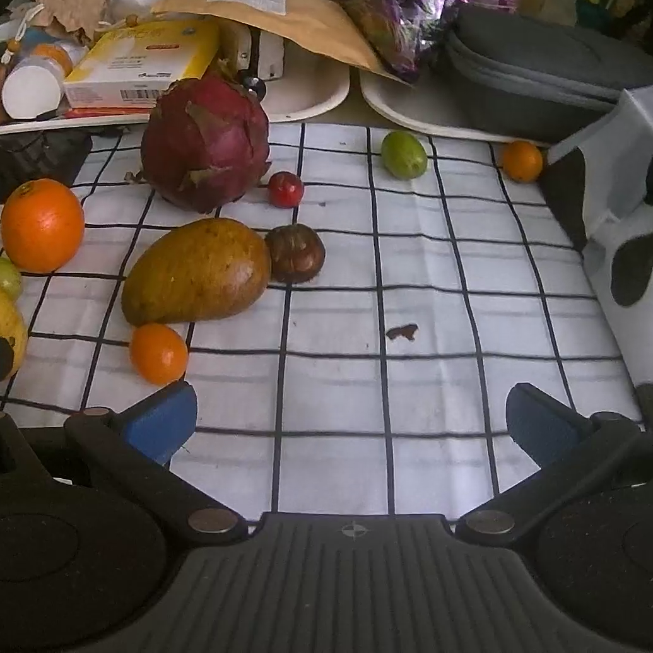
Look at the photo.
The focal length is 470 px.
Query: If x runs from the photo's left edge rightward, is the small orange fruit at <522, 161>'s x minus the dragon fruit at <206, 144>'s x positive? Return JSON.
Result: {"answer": "yes"}
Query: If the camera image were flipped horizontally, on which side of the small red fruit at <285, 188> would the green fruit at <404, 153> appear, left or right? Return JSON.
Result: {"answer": "left"}
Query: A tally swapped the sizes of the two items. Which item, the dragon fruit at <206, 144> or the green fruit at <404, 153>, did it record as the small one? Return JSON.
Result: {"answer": "the dragon fruit"}
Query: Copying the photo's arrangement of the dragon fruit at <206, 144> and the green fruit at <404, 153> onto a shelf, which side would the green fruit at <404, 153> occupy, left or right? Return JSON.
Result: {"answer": "right"}
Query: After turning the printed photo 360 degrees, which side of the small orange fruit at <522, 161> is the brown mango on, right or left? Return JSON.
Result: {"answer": "left"}
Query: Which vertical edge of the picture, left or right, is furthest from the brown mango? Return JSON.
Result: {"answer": "right"}
